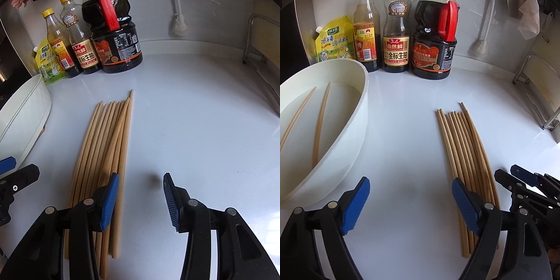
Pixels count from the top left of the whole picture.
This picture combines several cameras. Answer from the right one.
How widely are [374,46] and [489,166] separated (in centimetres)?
34.0

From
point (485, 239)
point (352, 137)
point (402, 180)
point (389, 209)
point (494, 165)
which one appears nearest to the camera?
point (485, 239)

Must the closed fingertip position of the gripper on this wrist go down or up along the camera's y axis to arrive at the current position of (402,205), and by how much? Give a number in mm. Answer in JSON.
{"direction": "down", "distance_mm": 40}

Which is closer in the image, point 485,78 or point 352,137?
point 352,137

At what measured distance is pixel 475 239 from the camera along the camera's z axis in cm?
12.4

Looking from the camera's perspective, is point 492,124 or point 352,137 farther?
point 492,124

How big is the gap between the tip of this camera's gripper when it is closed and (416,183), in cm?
3.9

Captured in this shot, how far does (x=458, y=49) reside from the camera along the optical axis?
1.034 feet

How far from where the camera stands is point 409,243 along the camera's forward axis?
0.121 m

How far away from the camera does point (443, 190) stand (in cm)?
16.2

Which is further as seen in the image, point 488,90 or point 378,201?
point 488,90

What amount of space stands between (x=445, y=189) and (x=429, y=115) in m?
0.128

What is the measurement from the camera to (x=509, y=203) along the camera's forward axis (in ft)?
0.512

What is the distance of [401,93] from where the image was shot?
0.838ft

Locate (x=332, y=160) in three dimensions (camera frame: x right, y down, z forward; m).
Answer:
(-0.074, 0.017, 0.093)

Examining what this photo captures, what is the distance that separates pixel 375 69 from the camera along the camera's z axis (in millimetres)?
295

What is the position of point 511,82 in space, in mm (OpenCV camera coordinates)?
(348, -217, 377)

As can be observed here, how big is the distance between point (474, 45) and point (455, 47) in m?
0.059

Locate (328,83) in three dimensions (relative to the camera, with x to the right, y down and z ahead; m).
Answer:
(-0.200, -0.127, 0.222)

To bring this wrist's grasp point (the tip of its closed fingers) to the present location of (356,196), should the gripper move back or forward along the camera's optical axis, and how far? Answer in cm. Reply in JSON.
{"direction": "back", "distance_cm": 4.8}

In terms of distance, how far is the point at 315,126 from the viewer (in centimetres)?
16.5

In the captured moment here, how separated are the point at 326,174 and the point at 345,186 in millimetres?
64

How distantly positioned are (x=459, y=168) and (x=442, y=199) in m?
0.049

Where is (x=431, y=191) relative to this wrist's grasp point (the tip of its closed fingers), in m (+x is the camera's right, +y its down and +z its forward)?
(0.024, 0.027, 0.031)

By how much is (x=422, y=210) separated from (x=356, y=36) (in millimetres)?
358

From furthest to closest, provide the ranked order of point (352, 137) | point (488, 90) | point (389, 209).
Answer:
point (488, 90) → point (389, 209) → point (352, 137)

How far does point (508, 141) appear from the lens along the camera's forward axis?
0.724 ft
